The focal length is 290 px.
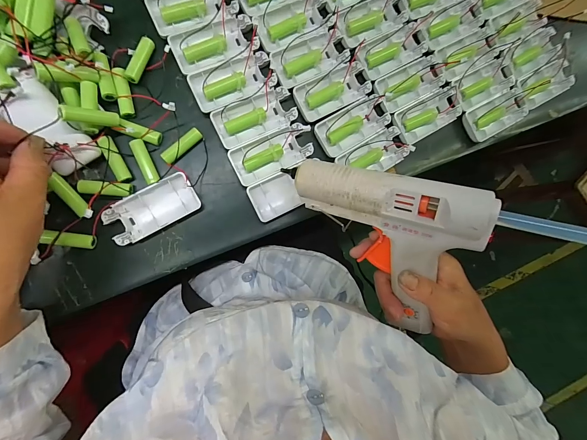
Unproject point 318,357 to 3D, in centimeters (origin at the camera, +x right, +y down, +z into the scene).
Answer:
(2.0, 11.1, 23.3)

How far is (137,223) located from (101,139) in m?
0.093

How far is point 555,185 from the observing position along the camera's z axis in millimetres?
810

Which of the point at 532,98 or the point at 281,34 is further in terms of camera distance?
the point at 532,98

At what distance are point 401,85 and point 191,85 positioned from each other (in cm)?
25.0

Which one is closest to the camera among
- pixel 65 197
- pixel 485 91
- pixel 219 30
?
pixel 65 197

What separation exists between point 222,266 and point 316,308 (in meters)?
0.193

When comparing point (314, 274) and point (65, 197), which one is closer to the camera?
point (65, 197)

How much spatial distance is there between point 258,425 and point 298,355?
0.183 feet

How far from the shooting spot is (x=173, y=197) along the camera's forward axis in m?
0.323

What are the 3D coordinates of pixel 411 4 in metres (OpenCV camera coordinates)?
(0.148, -0.270, 0.360)

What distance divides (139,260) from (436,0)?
48.5 centimetres

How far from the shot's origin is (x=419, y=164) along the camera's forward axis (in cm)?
37.1

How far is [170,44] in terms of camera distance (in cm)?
31.1

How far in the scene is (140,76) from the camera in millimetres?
308

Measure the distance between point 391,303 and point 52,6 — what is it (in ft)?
1.425

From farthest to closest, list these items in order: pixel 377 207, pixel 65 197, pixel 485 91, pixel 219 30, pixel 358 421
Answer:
pixel 485 91, pixel 219 30, pixel 65 197, pixel 377 207, pixel 358 421

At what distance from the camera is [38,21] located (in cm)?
26.6

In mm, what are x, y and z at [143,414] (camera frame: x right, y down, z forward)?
(-107, 139, 205)

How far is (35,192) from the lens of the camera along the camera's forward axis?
0.725 ft

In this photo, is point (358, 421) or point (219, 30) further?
point (219, 30)

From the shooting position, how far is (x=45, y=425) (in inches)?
10.02

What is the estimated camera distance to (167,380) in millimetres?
214
